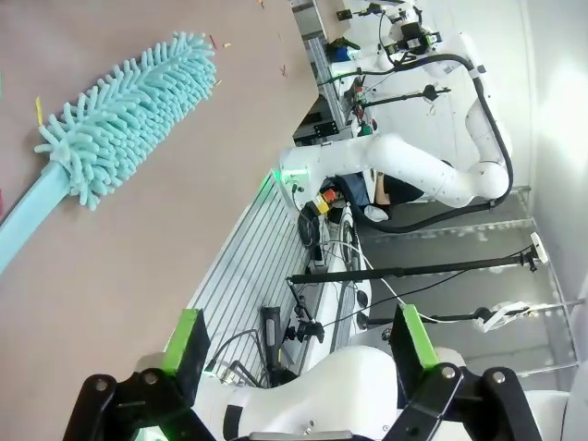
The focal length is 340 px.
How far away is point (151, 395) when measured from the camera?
8.5 cm

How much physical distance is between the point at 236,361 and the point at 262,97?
0.602 meters

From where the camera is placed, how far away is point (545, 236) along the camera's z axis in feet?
9.597

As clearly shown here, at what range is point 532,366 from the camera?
2055 millimetres

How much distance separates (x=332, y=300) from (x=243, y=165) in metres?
0.666

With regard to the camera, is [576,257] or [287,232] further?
[576,257]

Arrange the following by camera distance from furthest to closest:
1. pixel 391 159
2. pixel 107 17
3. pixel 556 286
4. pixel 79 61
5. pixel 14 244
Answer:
1. pixel 556 286
2. pixel 391 159
3. pixel 107 17
4. pixel 79 61
5. pixel 14 244

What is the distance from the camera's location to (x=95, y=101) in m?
0.280

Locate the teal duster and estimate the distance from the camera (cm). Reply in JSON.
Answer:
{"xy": [128, 108], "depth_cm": 29.9}

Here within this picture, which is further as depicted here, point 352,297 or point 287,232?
point 352,297

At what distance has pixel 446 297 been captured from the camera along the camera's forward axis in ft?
9.393

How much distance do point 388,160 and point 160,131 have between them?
707mm

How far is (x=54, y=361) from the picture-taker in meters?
0.237

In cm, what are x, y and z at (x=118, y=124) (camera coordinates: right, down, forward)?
(-17.2, -9.5, 29.0)

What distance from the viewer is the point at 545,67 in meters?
2.271

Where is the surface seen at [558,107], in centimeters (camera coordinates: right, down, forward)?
(242.6, -104.5, 226.4)

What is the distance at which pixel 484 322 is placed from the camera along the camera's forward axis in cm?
134.7

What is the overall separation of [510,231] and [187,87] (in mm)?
3794
